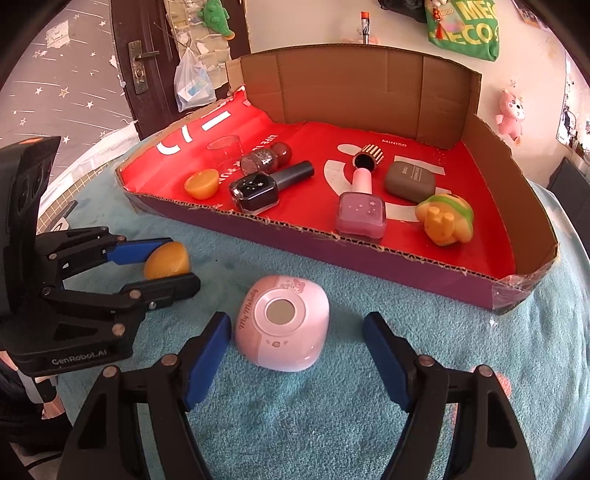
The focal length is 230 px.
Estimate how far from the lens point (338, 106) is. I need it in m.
0.276

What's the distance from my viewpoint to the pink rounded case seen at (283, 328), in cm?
9.9

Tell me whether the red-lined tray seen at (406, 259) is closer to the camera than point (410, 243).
yes

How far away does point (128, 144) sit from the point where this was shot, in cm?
58.4

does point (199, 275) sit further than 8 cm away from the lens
yes

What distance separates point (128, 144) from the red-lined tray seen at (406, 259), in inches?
36.3

